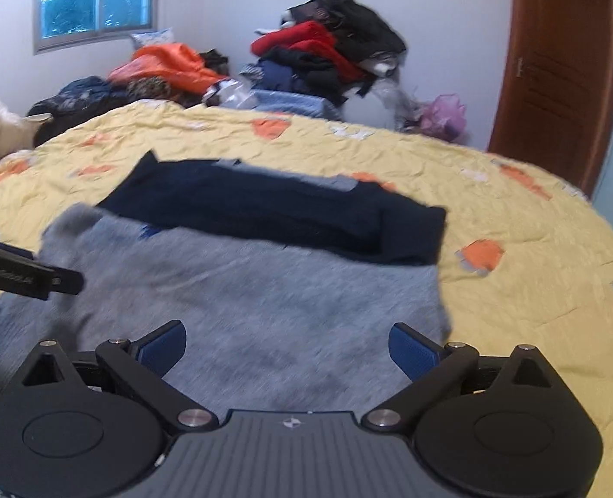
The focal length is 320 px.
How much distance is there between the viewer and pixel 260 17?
2192mm

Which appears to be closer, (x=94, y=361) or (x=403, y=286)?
(x=94, y=361)

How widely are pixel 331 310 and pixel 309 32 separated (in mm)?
1824

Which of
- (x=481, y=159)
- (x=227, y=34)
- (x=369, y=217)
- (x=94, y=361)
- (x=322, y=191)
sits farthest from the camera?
(x=227, y=34)

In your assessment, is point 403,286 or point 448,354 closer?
point 448,354

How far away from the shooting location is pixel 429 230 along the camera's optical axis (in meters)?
0.343

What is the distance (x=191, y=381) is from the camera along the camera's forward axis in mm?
181

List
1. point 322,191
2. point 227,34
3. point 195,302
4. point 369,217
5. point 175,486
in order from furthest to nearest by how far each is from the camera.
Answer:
point 227,34 → point 322,191 → point 369,217 → point 195,302 → point 175,486

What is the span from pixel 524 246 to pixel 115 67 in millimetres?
2674

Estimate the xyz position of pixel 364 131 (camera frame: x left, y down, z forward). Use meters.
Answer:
(-0.139, -0.278, 0.723)

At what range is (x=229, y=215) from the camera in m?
0.331

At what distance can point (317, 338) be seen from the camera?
0.717ft

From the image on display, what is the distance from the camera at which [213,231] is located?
0.321 metres

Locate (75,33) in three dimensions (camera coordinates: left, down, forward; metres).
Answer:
(1.621, -1.545, 1.448)

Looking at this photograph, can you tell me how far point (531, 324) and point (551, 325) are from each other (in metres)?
0.027

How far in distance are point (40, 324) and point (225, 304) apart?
0.163 m

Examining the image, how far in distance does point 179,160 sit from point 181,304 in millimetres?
330

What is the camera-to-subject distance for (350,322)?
23.0 cm

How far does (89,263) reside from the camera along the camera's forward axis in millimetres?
254

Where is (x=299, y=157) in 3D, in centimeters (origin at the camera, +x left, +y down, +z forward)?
(1.2, -15.9, 54.6)

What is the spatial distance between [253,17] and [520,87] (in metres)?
2.196

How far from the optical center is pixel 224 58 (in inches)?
98.68
